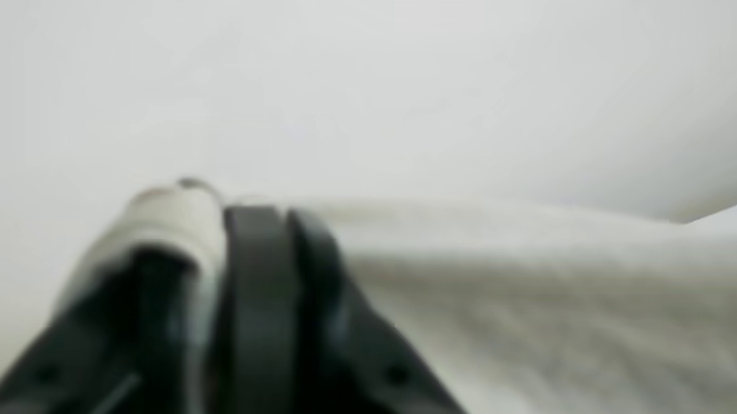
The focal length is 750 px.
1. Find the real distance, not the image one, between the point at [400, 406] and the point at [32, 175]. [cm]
49.9 centimeters
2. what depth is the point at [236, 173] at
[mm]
572 millimeters
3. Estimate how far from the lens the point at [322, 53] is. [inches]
21.7 inches
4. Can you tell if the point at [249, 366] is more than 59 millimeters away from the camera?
Yes
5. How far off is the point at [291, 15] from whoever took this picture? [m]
0.531 meters
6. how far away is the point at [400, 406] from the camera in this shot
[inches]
3.2 inches
